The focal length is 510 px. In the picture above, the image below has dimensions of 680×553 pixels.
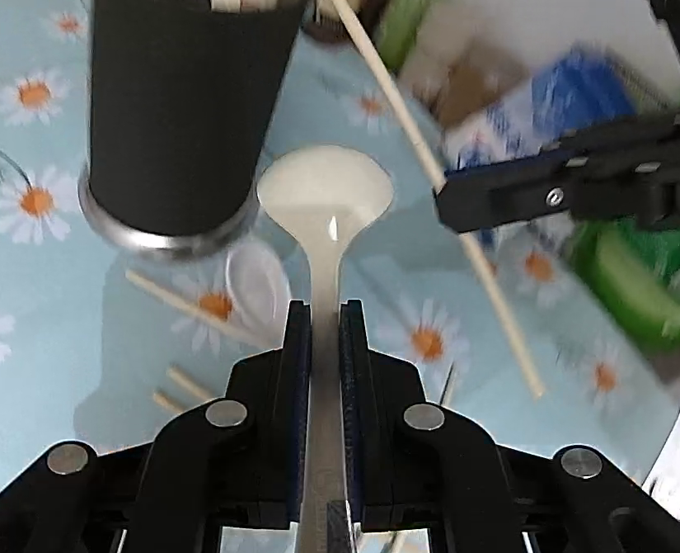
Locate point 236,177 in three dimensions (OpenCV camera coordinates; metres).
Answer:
(-0.058, -0.055, 0.277)

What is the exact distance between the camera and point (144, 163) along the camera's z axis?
238 mm

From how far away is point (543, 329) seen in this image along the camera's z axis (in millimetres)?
364

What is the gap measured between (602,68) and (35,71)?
46.8 centimetres

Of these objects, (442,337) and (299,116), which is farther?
(299,116)

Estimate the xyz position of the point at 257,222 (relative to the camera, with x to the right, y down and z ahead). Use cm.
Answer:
(-5.4, -3.5, 33.3)

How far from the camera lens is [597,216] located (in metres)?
0.145

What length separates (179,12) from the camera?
6.66 inches

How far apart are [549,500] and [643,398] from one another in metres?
0.364

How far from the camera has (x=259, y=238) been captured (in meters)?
0.326

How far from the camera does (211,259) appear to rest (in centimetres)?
30.5

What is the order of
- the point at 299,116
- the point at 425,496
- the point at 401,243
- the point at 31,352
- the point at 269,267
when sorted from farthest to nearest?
the point at 299,116 > the point at 401,243 > the point at 269,267 > the point at 31,352 > the point at 425,496

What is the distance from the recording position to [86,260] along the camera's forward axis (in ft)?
0.902

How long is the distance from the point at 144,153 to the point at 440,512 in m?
0.219

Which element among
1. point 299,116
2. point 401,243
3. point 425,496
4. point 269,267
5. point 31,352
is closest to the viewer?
point 425,496

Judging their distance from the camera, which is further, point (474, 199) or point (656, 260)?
point (656, 260)

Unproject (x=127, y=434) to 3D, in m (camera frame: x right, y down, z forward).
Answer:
(-0.105, 0.083, 0.234)

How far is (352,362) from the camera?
0.330ft

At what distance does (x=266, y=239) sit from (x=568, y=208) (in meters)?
0.213

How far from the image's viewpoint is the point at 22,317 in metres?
0.242

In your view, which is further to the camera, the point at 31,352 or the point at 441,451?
the point at 31,352

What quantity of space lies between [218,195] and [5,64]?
0.244 meters

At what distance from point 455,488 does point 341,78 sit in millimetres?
439
